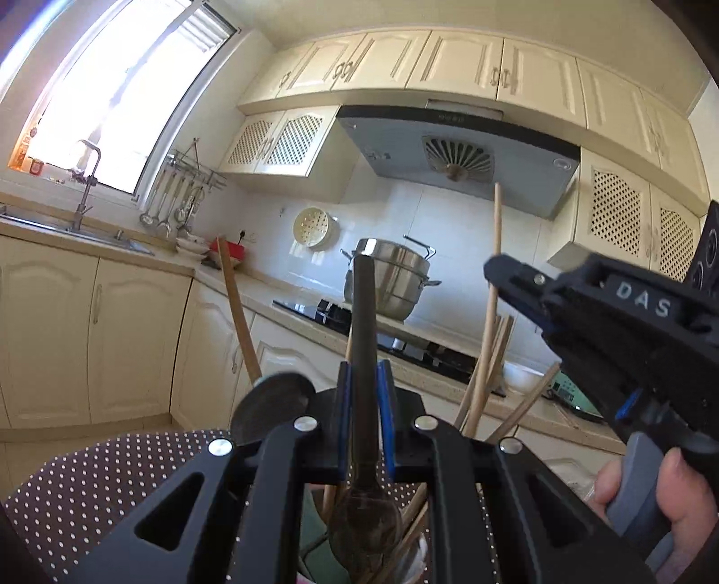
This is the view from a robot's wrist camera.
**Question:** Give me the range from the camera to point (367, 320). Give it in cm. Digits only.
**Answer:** 13.9

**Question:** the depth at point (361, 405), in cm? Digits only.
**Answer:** 11.6

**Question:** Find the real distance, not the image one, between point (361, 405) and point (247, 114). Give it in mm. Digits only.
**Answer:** 1924

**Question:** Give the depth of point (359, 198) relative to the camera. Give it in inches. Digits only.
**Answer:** 54.5

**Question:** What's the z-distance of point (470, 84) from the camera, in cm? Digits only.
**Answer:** 77.1

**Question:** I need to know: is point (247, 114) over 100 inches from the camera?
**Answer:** no

